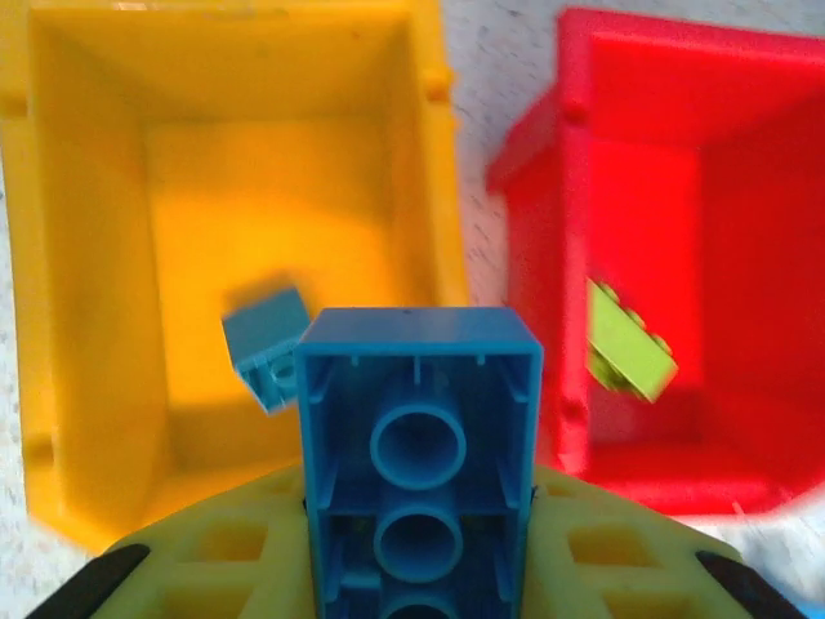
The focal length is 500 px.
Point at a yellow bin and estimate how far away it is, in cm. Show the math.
Position in the image: (77, 258)
Endpoints: (14, 278), (461, 246)
Apparent size = sqrt((461 - 14)**2 + (278 - 246)**2) = 448 px
Real size ~ 11.7 cm
Distance = focal length * real size / apparent size = 500 * 11.7 / 448 = 13.1 cm
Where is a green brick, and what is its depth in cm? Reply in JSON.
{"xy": [625, 346], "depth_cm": 19.9}
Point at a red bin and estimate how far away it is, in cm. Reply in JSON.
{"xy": [761, 155], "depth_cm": 20.7}
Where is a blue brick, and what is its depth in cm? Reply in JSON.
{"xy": [417, 439], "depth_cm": 7.8}
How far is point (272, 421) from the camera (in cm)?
20.6
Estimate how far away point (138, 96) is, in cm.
17.7
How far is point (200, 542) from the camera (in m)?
0.064
